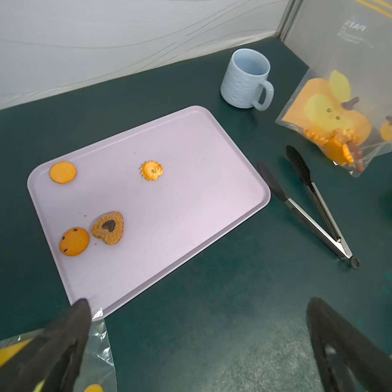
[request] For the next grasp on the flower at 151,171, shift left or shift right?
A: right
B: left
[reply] B: left
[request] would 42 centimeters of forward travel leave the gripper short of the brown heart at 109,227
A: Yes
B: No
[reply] B: No
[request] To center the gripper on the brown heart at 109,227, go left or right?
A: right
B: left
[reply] B: left
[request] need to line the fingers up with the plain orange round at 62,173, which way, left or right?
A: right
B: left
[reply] B: left
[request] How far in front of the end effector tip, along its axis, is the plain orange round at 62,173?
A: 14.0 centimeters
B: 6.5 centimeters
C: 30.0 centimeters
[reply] C: 30.0 centimeters
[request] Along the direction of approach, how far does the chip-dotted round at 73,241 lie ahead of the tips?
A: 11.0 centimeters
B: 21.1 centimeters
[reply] B: 21.1 centimeters
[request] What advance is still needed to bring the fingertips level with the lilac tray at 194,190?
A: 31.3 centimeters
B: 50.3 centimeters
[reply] A: 31.3 centimeters
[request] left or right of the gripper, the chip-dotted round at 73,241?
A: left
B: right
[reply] A: left
